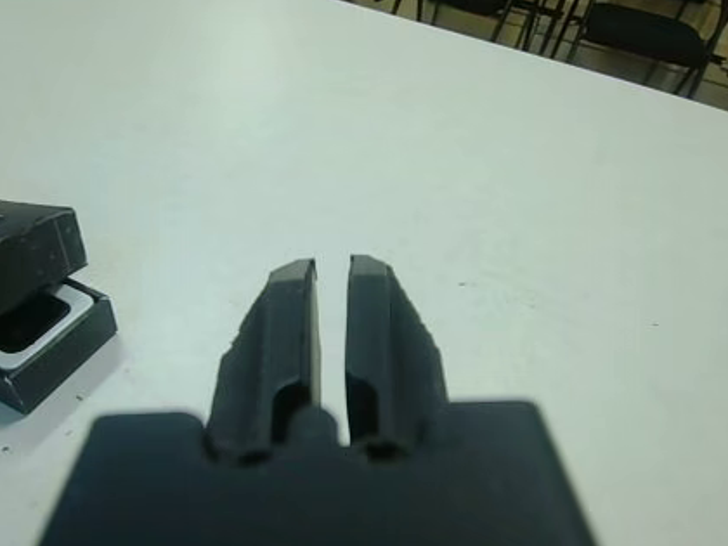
Input: What distance separates the spot at (517, 276) from the camera?
[a] 6.7 inches
[b] 3.8 inches
[c] 11.7 inches
Output: [c]
Input: Work out how far the spot at (654, 253) is from the camera's viewpoint.
[a] 35.9 inches
[b] 13.3 inches
[c] 21.8 inches
Output: [b]
Input: I want to know how far the spot at (248, 162) is from the camera.
[a] 9.3 inches
[b] 27.4 inches
[c] 13.3 inches
[d] 19.1 inches
Output: [c]
Input: Compute the depth of the spot at (37, 45) in camera coordinates.
[a] 16.5 inches
[b] 4.3 inches
[c] 2.2 inches
[d] 8.4 inches
Output: [a]
Input: Note to self: check how much farther the spot at (409, 132) is from the camera than the spot at (422, 241).
[a] 0.8 inches
[b] 2.4 inches
[c] 1.4 inches
[d] 4.0 inches
Output: [d]
